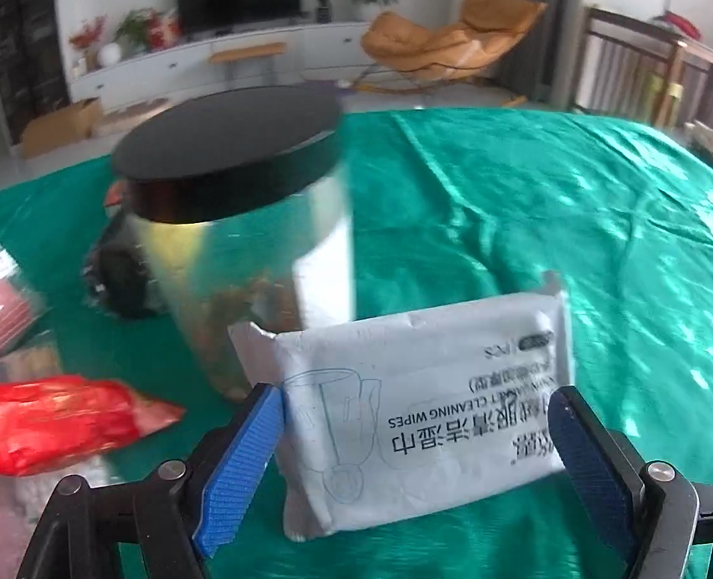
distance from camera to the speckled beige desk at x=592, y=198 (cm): no speckled beige desk in this image
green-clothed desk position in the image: x=672, y=274
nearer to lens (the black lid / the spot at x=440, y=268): black lid
